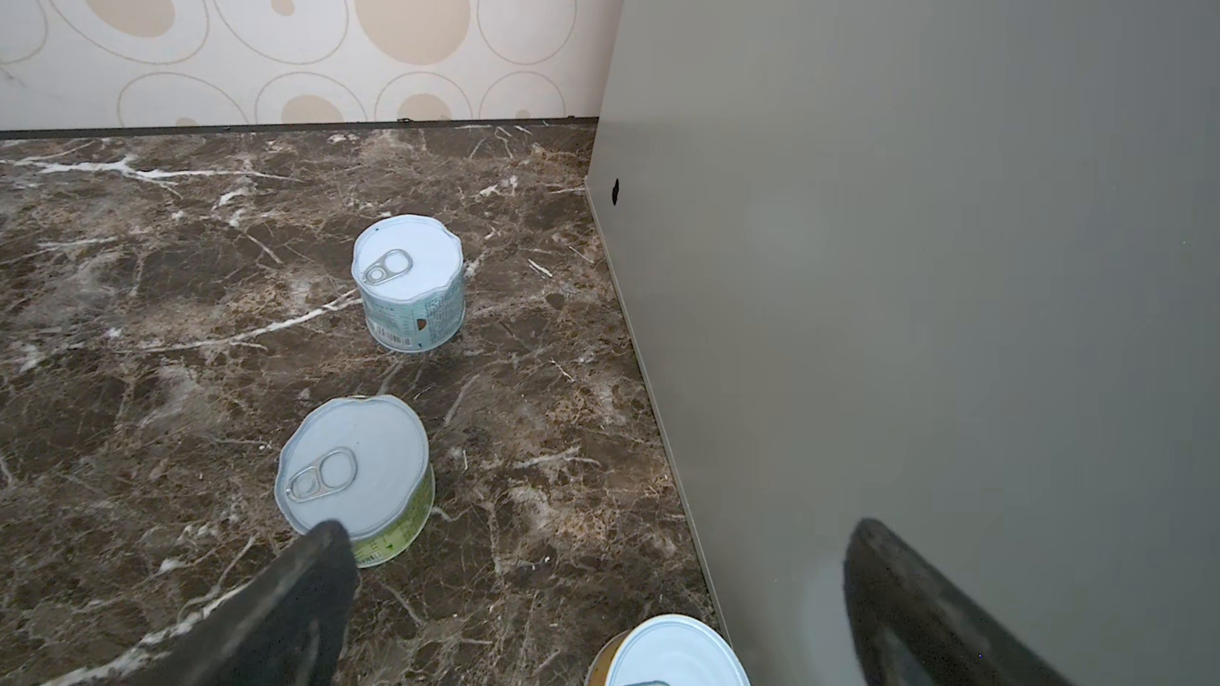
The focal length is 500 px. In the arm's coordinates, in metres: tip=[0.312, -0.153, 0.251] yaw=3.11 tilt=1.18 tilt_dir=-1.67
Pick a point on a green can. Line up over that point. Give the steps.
Green can: pixel (354, 478)
Going straight down, the gripper lands at: (512, 668)
Error right in the image ≈ -0.094 m
Error up in the image ≈ 0.071 m
Image right, in the arm's axes = (cos(yaw), sin(yaw)) = (cos(3.11), sin(3.11)) = (-1.000, 0.032)
Image up, in the arm's axes = (-sin(yaw), cos(yaw)) = (-0.032, -1.000)
Move = error right × image right + error up × image up = -0.094 × (-1.000, 0.032) + 0.071 × (-0.032, -1.000) = (0.092, -0.074) m
Target = tip + move = (0.312, -0.153) + (0.092, -0.074) = (0.404, -0.227) m
Distance to move = √(0.092² + (-0.074)²) = 0.118 m
Lined up before moving (within 0.02 m)? 0.118 ≥ 0.02, so no
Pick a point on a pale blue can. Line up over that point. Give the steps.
Pale blue can: pixel (409, 279)
Going straight down, the gripper lands at: (512, 668)
Error right in the image ≈ -0.094 m
Error up in the image ≈ 0.194 m
Image right, in the arm's axes = (cos(yaw), sin(yaw)) = (cos(3.11), sin(3.11)) = (-1.000, 0.032)
Image up, in the arm's axes = (-sin(yaw), cos(yaw)) = (-0.032, -1.000)
Move = error right × image right + error up × image up = -0.094 × (-1.000, 0.032) + 0.194 × (-0.032, -1.000) = (0.088, -0.197) m
Target = tip + move = (0.312, -0.153) + (0.088, -0.197) = (0.400, -0.350) m
Distance to move = √(0.088² + (-0.197)²) = 0.216 m
Lined up before moving (within 0.02 m)? 0.216 ≥ 0.02, so no
